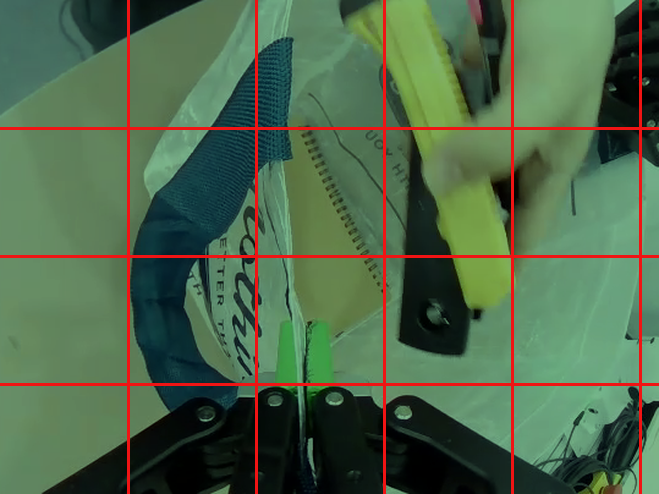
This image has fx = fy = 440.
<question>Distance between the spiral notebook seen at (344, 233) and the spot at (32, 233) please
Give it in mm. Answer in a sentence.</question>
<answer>Measured point to point, the spiral notebook seen at (344, 233) and the spot at (32, 233) are 293 millimetres apart.</answer>
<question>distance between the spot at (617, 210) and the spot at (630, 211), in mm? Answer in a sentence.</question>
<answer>A straight line from the spot at (617, 210) to the spot at (630, 211) would be 9 millimetres long.</answer>
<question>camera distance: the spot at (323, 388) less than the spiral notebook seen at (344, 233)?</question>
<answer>yes</answer>
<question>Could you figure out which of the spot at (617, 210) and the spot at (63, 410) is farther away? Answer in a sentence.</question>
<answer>Out of the spot at (617, 210) and the spot at (63, 410), the one further from the camera is the spot at (63, 410).</answer>
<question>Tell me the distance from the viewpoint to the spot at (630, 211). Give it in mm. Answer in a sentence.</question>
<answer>The spot at (630, 211) appears at a camera distance of 237 millimetres.</answer>
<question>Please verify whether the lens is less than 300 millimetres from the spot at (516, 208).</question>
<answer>yes</answer>
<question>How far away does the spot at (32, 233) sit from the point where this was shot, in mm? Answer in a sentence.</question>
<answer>The distance from the camera to the spot at (32, 233) comes out to 346 millimetres.</answer>
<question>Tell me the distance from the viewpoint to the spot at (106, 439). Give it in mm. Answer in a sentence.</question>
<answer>The camera sees the spot at (106, 439) at a depth of 332 millimetres.</answer>
